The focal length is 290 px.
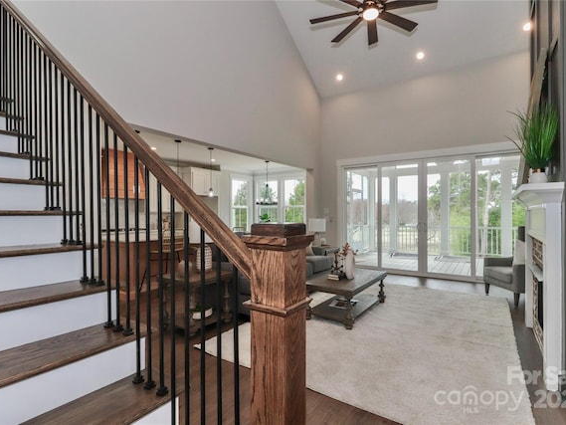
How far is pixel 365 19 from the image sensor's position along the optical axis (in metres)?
3.62

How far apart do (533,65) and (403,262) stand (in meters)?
3.89

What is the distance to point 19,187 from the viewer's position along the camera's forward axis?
74.1 inches

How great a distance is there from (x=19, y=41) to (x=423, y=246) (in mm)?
6428

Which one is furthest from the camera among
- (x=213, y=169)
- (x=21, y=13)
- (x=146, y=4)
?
(x=213, y=169)

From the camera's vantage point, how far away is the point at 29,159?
2.11 m

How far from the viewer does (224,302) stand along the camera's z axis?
12.0 feet

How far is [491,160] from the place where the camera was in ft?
17.2

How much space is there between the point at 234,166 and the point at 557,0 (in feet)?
23.7

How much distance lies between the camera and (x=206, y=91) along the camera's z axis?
161 inches

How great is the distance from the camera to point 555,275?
6.56ft

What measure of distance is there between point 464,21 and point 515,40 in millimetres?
910

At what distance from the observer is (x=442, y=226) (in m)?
5.73

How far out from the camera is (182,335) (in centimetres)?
314

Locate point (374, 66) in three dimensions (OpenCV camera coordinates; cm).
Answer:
(186, -296, 588)

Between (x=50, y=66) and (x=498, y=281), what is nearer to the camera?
(x=50, y=66)

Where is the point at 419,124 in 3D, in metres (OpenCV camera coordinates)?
(2.75, -1.76, 5.83)

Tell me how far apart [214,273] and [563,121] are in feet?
10.5

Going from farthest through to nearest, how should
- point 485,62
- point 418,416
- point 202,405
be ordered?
point 485,62, point 418,416, point 202,405

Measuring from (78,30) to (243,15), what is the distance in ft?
8.82

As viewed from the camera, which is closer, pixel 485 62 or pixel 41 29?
pixel 41 29

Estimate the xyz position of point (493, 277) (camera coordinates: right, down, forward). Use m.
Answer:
(2.99, 0.91, 4.06)

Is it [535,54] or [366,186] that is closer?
[535,54]
